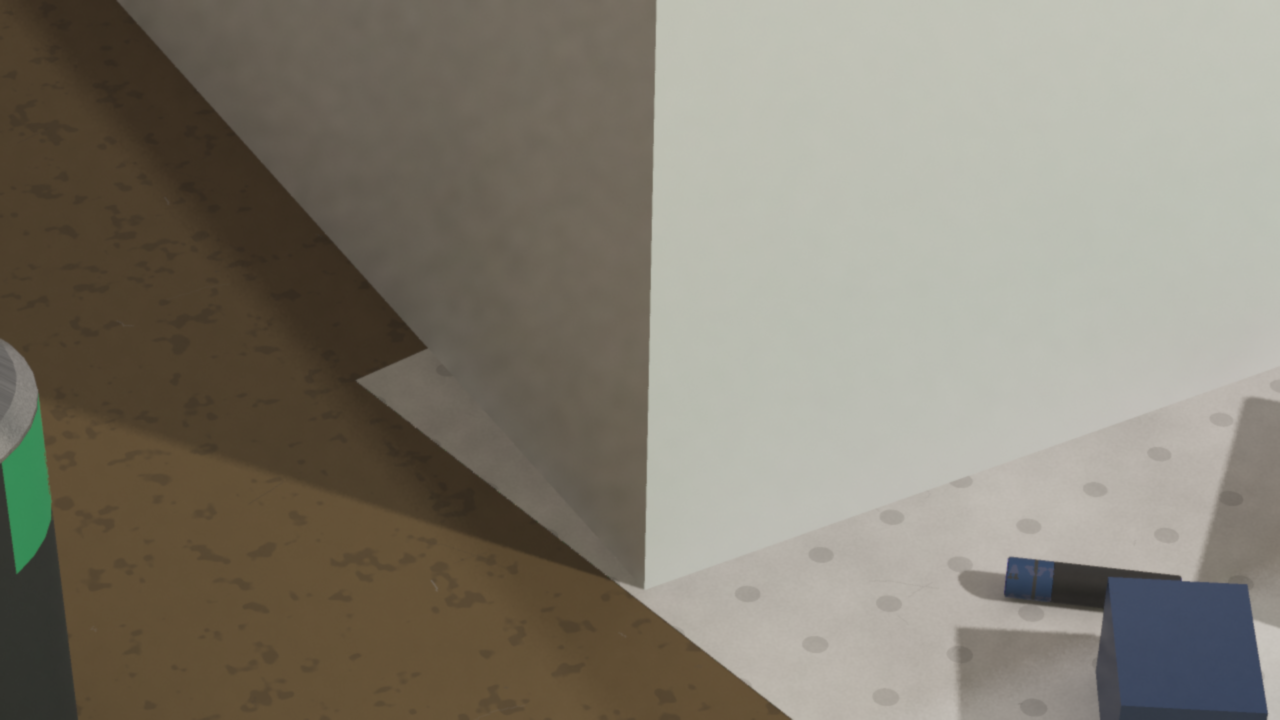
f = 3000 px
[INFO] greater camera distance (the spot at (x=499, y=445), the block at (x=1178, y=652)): the spot at (x=499, y=445)
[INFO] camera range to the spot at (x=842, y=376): 76 centimetres
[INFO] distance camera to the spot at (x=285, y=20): 88 centimetres
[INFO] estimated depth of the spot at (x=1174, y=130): 78 centimetres
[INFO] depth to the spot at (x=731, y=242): 72 centimetres
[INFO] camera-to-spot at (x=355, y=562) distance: 77 centimetres
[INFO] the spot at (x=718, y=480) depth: 76 centimetres
